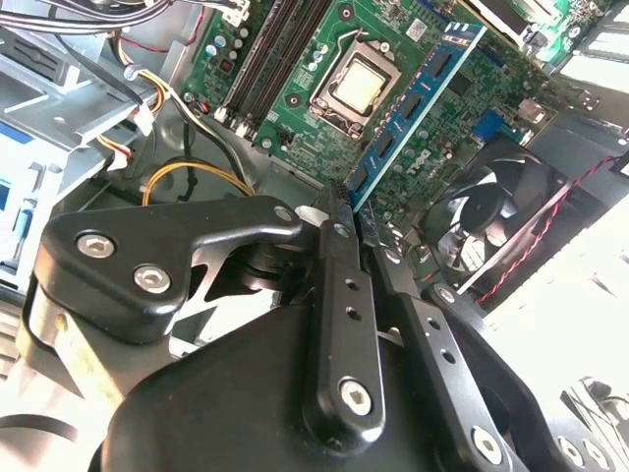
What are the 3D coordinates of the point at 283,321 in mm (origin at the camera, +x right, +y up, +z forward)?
(-7, -19, 86)

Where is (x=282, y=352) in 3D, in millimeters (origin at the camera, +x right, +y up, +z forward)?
(-6, -24, 79)

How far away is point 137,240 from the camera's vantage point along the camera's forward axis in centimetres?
8.2

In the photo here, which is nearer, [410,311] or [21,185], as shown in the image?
[410,311]

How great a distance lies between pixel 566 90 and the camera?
0.26 metres

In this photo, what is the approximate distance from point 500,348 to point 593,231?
142 millimetres

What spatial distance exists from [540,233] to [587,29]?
7.64 inches

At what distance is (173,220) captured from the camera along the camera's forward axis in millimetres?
92

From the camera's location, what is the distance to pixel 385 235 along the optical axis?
0.14 meters

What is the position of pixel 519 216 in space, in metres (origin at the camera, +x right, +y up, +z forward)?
(0.121, 0.009, 0.228)

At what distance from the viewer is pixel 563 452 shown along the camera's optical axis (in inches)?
2.94

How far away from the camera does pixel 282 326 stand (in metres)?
0.09

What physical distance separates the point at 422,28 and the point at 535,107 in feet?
0.35

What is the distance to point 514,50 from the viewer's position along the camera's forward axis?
23.6cm

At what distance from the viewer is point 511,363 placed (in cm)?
9.8

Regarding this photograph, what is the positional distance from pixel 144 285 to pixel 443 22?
30.2cm

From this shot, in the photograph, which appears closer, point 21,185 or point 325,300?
point 325,300

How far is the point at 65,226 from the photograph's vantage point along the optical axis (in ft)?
0.25

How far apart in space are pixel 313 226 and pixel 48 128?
5.97 inches

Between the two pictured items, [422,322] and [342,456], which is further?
[422,322]

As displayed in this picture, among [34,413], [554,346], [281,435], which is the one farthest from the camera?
[554,346]

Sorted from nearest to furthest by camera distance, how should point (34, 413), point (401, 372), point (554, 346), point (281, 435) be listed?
point (281, 435) → point (401, 372) → point (34, 413) → point (554, 346)

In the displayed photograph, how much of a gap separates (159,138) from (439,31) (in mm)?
245
